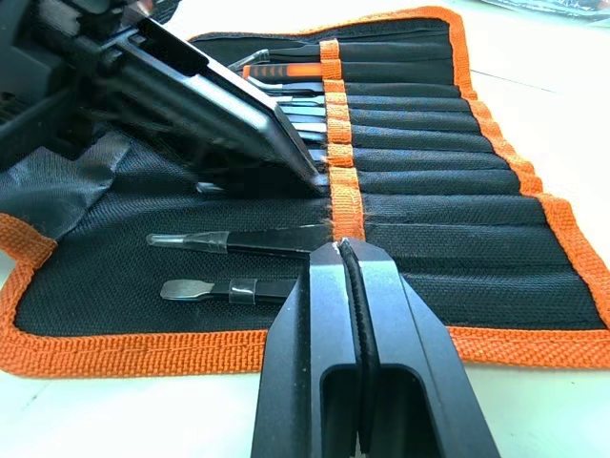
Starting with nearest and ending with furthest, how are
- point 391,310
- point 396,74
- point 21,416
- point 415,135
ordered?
point 391,310
point 21,416
point 415,135
point 396,74

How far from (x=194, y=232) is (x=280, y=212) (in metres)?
0.029

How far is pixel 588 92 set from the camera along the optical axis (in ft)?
0.641

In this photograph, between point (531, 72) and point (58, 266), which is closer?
point (58, 266)

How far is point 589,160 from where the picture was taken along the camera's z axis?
152 millimetres

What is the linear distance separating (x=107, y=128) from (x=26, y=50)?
0.115 ft

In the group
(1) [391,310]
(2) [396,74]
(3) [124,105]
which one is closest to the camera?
(1) [391,310]

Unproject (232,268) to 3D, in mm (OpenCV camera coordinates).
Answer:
(-22, 13, 113)

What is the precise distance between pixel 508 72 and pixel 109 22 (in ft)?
0.672

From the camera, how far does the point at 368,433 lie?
0.203 ft

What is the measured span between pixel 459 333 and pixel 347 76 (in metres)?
0.153

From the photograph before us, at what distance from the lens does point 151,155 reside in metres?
0.148

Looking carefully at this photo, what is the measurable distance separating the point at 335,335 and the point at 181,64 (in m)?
0.103

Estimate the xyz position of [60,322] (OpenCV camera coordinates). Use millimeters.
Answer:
(-68, 27, 102)

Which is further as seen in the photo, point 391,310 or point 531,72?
point 531,72

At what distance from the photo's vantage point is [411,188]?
13.5 centimetres

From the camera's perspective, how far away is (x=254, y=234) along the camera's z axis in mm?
121

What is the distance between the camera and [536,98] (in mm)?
190

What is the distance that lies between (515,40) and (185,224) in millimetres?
243

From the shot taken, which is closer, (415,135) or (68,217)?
(68,217)

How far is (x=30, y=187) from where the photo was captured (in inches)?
5.02

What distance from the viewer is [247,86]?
0.122 m

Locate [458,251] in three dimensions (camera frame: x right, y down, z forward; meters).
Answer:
(0.046, 0.007, 0.111)
